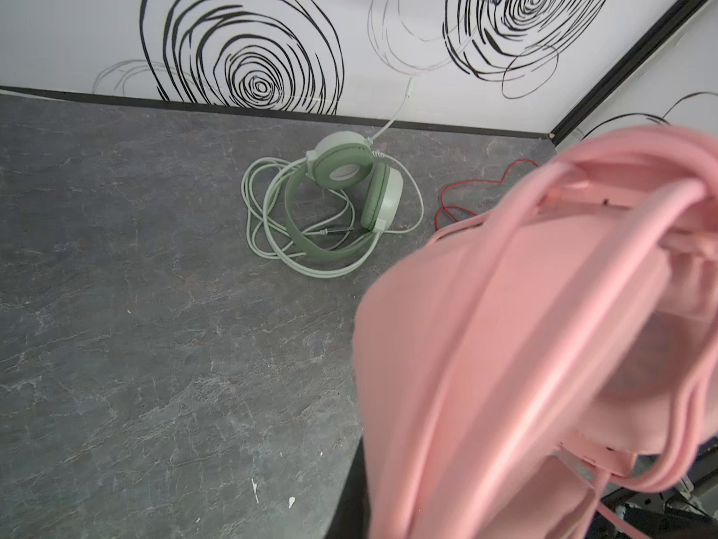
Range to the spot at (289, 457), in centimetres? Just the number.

38.1

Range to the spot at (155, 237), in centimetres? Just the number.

44.6

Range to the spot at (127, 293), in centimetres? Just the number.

41.2

